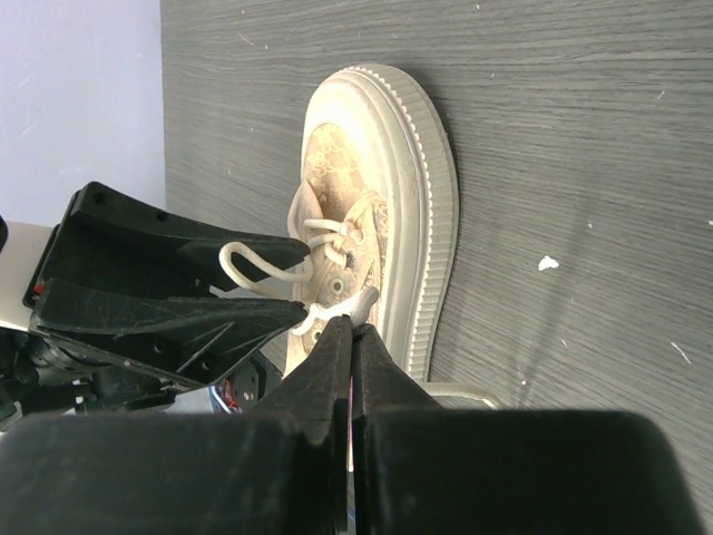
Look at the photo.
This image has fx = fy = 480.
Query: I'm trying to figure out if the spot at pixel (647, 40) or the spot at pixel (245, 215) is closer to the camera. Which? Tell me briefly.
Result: The spot at pixel (647, 40) is closer to the camera.
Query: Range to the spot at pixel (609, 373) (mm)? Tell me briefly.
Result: It's roughly 207mm from the lens.
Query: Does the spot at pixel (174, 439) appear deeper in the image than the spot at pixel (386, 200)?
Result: nope
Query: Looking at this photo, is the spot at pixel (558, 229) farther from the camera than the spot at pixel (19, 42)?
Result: nope
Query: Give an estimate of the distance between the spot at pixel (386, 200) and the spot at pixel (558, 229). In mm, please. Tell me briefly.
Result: approx 84mm
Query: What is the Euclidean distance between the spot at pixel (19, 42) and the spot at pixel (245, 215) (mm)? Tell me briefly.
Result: I get 382mm.
